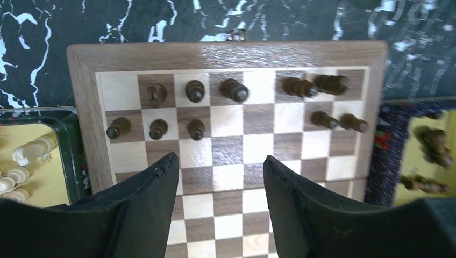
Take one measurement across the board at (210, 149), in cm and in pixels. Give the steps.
True size ≈ 28.5 cm
Edges: (86, 150), (371, 148)
Size in pixels = sqrt((371 - 86)^2 + (150 - 148)^2) = 285 px
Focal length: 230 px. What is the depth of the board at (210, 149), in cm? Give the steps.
Distance from the camera = focal length * true size / size in pixels = 230 * 28.5 / 285 = 23.0 cm
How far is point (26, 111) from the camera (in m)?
0.207
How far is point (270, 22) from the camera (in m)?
0.225
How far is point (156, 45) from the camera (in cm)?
19.3
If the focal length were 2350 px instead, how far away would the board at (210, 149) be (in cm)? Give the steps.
Distance from the camera = focal length * true size / size in pixels = 2350 * 28.5 / 285 = 235.0 cm
